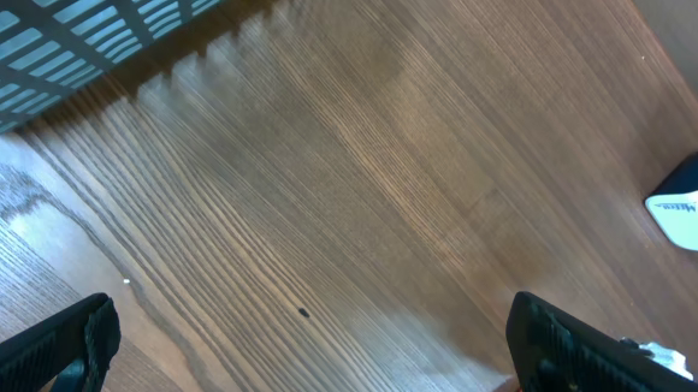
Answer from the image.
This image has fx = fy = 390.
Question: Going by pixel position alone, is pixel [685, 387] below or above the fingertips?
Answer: Below

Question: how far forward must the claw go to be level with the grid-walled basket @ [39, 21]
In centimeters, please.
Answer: 12.2

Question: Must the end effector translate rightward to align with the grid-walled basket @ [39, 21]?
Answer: No

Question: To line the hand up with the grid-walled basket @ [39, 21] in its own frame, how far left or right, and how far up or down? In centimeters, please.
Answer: left: 12.7, up: 5.8

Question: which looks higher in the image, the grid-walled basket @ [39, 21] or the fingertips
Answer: The grid-walled basket @ [39, 21]

